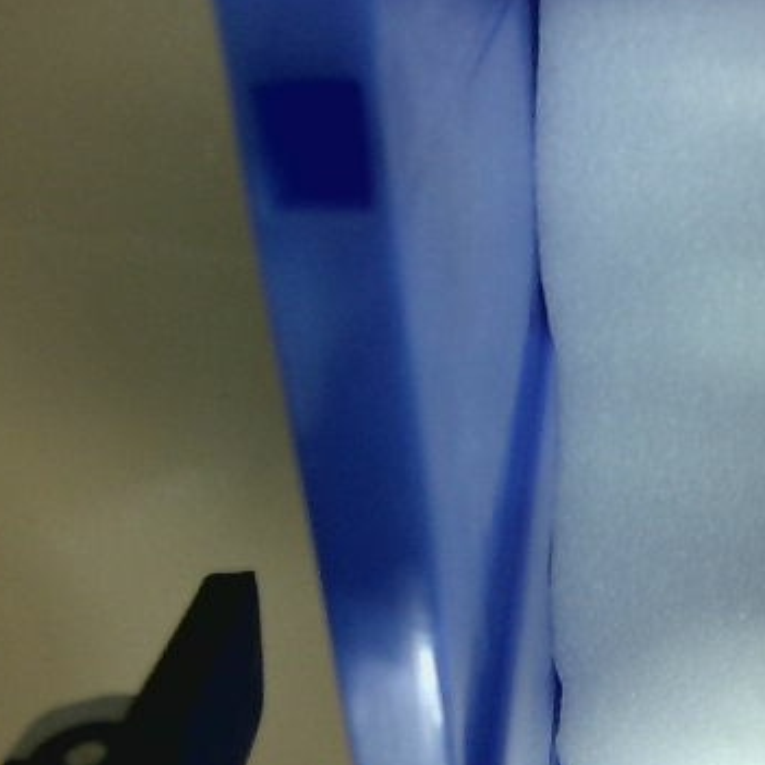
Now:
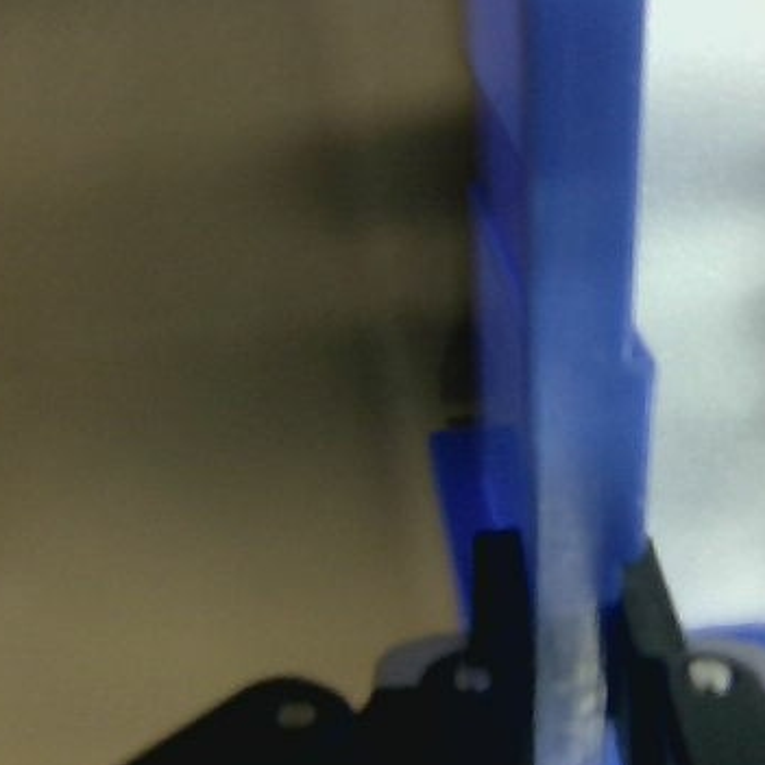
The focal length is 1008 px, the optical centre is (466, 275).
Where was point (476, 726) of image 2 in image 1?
moved
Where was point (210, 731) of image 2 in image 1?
on the gripper
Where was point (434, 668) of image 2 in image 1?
on the gripper
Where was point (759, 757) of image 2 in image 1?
on the gripper
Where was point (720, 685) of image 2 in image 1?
on the gripper
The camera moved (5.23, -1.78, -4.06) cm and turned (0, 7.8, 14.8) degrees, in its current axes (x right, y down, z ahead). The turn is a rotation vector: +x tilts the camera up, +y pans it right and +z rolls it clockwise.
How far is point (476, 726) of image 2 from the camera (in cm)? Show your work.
Same point in image 1: it moved, so can't triangulate
Estimated depth ≈ 10.7 cm
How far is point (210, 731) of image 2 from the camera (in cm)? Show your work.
Same point in image 1: it moves with the camera, so can't triangulate
Estimated depth ≈ 10.4 cm
